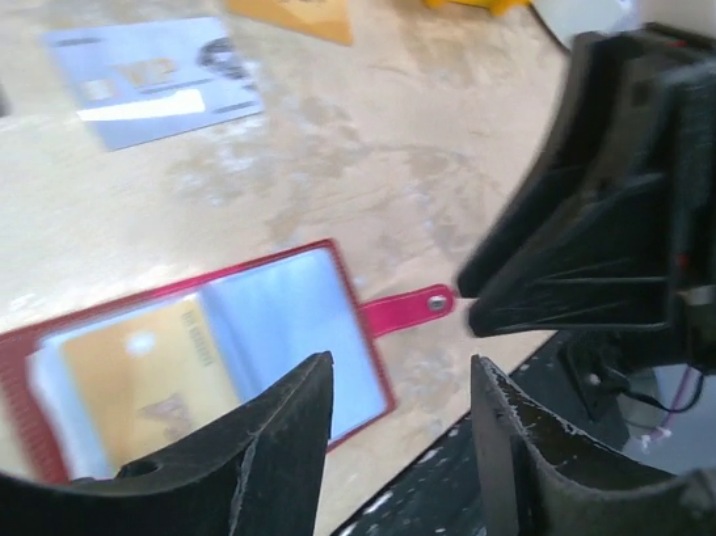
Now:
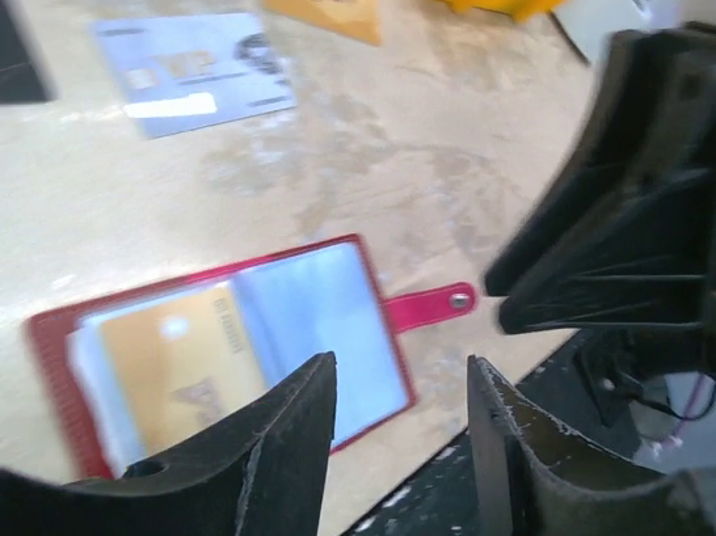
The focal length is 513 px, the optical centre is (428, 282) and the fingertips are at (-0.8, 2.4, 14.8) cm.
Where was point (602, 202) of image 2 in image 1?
[564, 206]
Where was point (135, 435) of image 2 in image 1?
[102, 455]
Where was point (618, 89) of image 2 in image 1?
[579, 93]
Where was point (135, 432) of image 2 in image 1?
[102, 451]
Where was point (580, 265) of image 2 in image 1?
[545, 268]
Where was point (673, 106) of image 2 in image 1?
[626, 113]
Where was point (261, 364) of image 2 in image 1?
[233, 377]
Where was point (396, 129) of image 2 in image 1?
[370, 129]
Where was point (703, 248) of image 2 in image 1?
[664, 250]
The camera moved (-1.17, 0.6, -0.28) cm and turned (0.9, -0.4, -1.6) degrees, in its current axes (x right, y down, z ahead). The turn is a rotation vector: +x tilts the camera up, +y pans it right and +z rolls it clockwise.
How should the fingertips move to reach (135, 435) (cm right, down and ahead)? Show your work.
Same point in image 1: (102, 455)
Lens distortion: small
Corrected for the turn = (102, 455) rotated by (-0.9, 0.4, 1.6) degrees = (100, 454)
Parallax in x = 100 - 135 = -35 px
Pixels from centre = 100 - 428 = -328 px
Depth = (focal length * move right - pixels from centre * move ahead) / parallax = (513 * (-1.17) - (-328) * (-0.28)) / (-35) = (-600.21 - 91.84) / (-35) = -692.05 / (-35) = 19.8 cm
Right of the camera = (x - centre x) * depth / focal length = (135 - 428) * 19.8 / 513 = -11.3 cm
Down from the camera = (y - centre y) * depth / focal length = (435 - 282) * 19.8 / 513 = 5.9 cm
From the fingertips = (right, down, depth) - fingertips = (-11.3, 5.9, 19.8) - (-0.8, 2.4, 14.8) = (-10.5, 3.5, 5.0) cm
If I closed now, would that point be between the fingertips? no
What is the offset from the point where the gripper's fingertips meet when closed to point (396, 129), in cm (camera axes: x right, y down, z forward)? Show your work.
Same point in image 1: (370, 129)
Lens distortion: small
Corrected for the turn = (370, 129) rotated by (-0.9, 0.4, 1.6) degrees = (378, 136)
Parallax in x = 378 - 396 = -18 px
Pixels from centre = 378 - 428 = -50 px
Depth = (focal length * move right - pixels from centre * move ahead) / parallax = (513 * (-1.17) - (-50) * (-0.28)) / (-18) = (-600.21 - 14) / (-18) = -614.21 / (-18) = 34.1 cm
Right of the camera = (x - centre x) * depth / focal length = (396 - 428) * 34.1 / 513 = -2.1 cm
Down from the camera = (y - centre y) * depth / focal length = (129 - 282) * 34.1 / 513 = -10.2 cm
From the fingertips = (right, down, depth) - fingertips = (-2.1, -10.2, 34.1) - (-0.8, 2.4, 14.8) = (-1.3, -12.6, 19.3) cm
If I closed now, would that point be between the fingertips? no
